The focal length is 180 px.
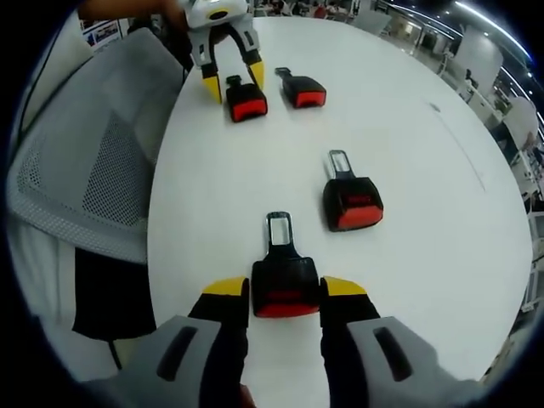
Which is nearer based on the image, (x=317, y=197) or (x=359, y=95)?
(x=317, y=197)

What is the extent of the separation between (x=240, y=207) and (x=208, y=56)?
0.217m

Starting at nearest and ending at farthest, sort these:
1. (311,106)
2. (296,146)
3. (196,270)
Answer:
(196,270)
(296,146)
(311,106)

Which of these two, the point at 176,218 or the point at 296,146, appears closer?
the point at 176,218

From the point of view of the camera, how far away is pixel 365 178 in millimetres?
158

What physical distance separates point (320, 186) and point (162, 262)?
179 millimetres

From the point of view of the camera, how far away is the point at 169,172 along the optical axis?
191mm

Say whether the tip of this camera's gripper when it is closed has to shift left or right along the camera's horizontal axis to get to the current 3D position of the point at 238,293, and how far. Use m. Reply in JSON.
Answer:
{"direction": "left", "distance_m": 0.025}

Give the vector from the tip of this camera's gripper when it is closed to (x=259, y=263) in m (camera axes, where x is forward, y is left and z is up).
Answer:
(0.002, 0.017, 0.017)

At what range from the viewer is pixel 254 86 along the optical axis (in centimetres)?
22.4

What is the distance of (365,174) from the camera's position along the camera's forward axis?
0.190 metres

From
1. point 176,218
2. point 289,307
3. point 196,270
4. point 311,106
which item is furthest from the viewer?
point 311,106

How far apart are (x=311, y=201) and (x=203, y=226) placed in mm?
107

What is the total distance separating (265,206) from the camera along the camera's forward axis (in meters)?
0.172

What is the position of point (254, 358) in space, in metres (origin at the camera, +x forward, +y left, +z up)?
(0.111, 0.020, -0.132)

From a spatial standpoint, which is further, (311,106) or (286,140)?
(311,106)

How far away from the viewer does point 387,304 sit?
0.128 metres

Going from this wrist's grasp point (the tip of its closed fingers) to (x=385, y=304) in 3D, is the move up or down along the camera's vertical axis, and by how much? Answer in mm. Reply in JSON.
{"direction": "down", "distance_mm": 33}

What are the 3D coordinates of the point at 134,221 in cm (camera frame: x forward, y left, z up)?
(16.3, 16.8, -2.1)

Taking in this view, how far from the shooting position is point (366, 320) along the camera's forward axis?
6.1 cm

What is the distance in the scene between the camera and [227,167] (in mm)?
192

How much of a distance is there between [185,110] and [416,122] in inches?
16.80

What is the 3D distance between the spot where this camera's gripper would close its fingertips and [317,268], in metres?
0.038

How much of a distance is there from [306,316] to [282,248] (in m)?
0.063

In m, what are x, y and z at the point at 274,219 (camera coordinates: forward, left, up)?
(0.161, 0.003, -0.014)

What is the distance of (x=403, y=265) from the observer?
144 millimetres

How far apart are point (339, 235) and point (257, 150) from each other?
0.428 feet
